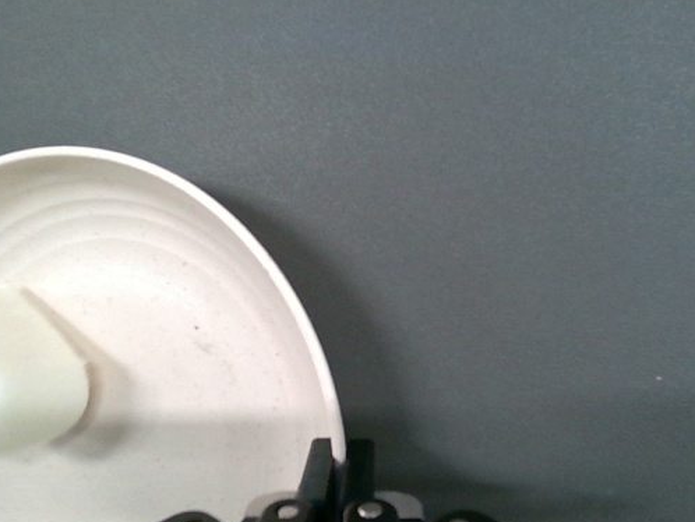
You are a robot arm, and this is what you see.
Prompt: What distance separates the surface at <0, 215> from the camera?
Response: 0.191 meters.

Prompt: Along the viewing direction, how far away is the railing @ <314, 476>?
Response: This photo doesn't show any railing.

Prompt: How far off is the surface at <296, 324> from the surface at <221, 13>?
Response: 0.111 meters.

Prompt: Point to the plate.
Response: <183, 302>

